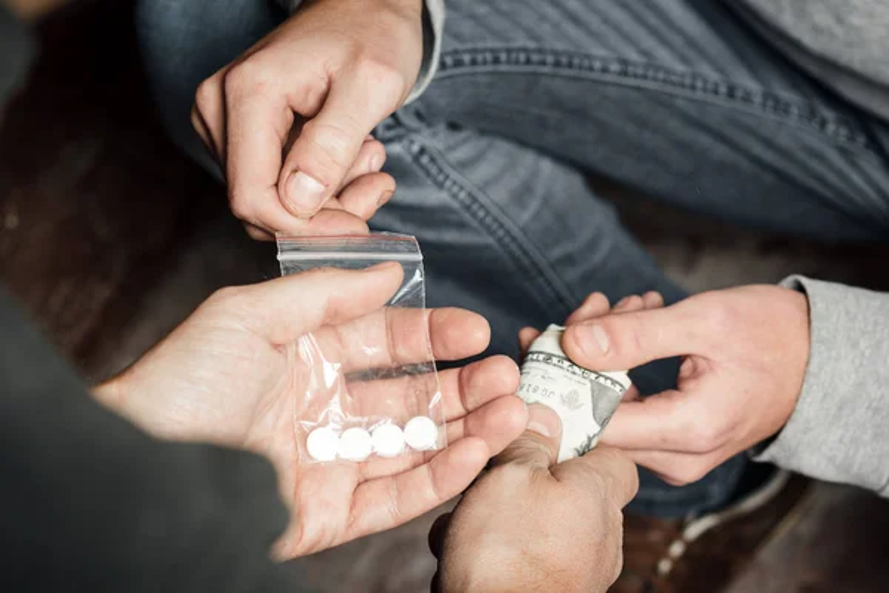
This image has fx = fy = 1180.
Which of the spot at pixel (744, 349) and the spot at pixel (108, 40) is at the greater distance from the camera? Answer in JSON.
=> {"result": "spot at pixel (108, 40)"}
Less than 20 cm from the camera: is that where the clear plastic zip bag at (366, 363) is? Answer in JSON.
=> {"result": false}
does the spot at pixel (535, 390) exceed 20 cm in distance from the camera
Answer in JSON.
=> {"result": true}
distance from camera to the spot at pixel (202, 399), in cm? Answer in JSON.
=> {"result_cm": 41.8}
